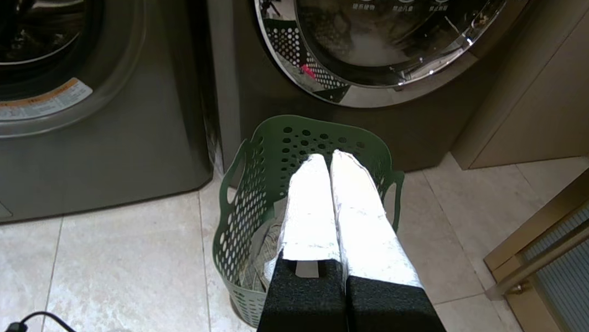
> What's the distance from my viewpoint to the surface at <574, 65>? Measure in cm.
85.9 cm from the camera.
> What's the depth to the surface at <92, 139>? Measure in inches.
I'd say 29.9 in.
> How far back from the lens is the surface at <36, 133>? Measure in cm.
About 70.9 cm from the camera.
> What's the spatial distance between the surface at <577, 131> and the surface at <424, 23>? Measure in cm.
Roughly 72.8 cm.
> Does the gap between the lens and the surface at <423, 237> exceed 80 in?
no
